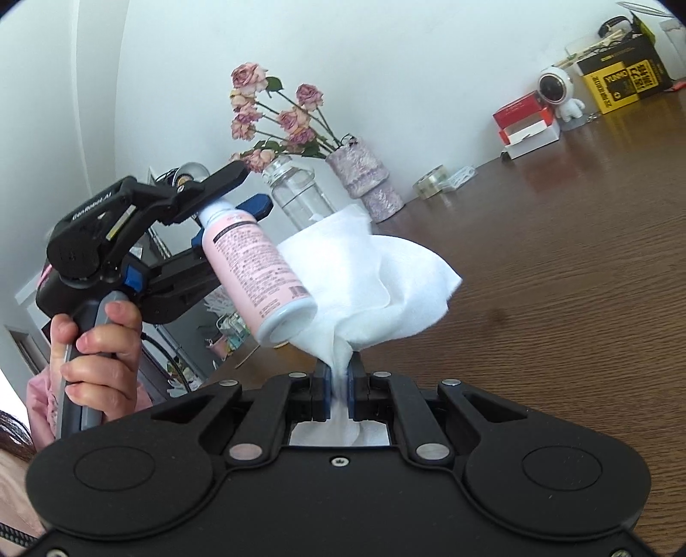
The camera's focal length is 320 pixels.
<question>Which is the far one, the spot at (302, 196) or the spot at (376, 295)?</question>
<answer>the spot at (302, 196)</answer>
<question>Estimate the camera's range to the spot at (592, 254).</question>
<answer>17.6 cm</answer>
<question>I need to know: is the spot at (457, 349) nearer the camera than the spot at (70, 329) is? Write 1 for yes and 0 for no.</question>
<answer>0</answer>
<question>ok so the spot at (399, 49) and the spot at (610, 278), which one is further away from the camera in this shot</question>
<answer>the spot at (399, 49)</answer>
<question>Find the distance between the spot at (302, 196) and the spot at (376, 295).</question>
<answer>57.7 cm</answer>
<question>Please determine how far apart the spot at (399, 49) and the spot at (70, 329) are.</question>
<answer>78.5 cm</answer>
